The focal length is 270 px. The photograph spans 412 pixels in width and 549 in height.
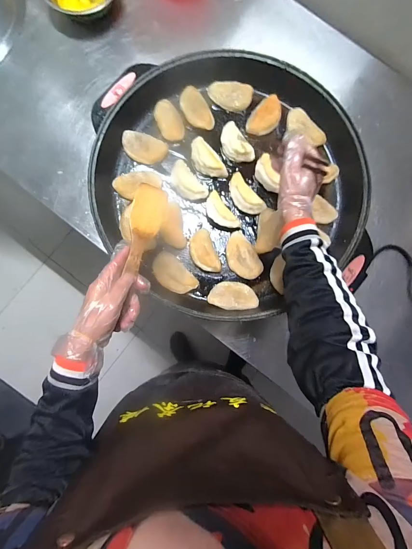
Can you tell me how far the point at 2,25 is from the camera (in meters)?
0.669

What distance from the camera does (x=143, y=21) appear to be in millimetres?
702

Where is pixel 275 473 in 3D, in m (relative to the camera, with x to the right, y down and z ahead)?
(0.058, 0.167, 0.229)

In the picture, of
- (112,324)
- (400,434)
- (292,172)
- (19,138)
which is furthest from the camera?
(19,138)

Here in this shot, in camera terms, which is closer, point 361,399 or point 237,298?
point 361,399

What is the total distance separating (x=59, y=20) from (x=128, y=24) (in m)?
0.164

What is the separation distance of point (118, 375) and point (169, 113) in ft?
3.828

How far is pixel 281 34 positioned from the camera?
2.329ft

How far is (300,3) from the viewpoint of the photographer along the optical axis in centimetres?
68.0

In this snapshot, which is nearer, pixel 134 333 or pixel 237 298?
pixel 237 298

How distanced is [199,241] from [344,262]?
28.8 cm

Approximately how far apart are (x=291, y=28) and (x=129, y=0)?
417 mm

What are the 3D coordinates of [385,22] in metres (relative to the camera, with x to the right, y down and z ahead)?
(0.388, -0.543, 0.589)

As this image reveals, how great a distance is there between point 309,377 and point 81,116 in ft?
2.392

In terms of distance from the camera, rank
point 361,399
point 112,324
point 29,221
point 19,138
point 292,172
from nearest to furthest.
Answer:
point 361,399 < point 112,324 < point 292,172 < point 19,138 < point 29,221

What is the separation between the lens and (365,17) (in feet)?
2.003

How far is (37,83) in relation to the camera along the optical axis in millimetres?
662

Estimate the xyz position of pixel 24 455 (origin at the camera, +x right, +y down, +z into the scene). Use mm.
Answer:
(-225, 225, 338)

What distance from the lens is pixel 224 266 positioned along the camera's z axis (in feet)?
1.877

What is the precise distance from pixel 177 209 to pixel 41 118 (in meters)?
0.415

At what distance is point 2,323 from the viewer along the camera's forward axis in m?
1.365

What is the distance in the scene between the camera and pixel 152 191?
45.4cm

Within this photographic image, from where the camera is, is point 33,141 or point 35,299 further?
point 35,299
